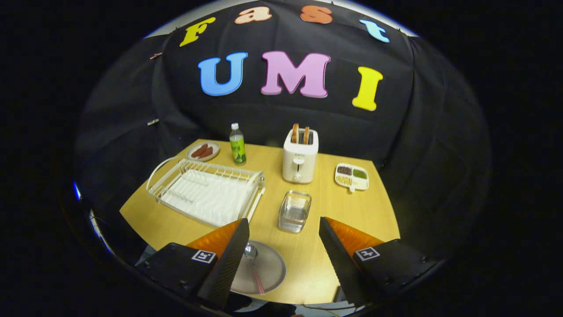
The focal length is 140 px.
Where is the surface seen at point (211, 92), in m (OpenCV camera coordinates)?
(-0.436, -0.487, 0.668)

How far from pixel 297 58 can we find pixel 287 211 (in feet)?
2.584

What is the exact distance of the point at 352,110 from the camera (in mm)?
699

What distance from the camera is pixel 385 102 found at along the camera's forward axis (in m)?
0.634

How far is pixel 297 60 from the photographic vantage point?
0.541m

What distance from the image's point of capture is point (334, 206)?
46.7 centimetres

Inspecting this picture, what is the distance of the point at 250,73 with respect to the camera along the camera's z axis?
23.72 inches

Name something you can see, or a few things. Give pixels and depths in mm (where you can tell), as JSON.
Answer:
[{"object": "white dish rack", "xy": [206, 193], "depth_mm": 475}, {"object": "table", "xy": [352, 220], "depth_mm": 410}, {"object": "glass basket", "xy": [294, 211]}, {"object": "spoon", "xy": [254, 264], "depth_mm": 280}]

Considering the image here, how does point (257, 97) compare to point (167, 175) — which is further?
point (257, 97)

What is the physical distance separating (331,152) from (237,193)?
647mm

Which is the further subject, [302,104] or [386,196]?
[302,104]

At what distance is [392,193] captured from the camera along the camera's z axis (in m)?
0.818

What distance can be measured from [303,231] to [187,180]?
530mm

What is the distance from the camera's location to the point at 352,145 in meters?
0.843

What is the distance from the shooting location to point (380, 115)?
0.692m

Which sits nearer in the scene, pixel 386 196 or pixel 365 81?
pixel 386 196

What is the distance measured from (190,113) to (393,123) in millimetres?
1356

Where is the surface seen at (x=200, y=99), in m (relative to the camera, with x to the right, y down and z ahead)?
(-0.535, -0.467, 0.701)
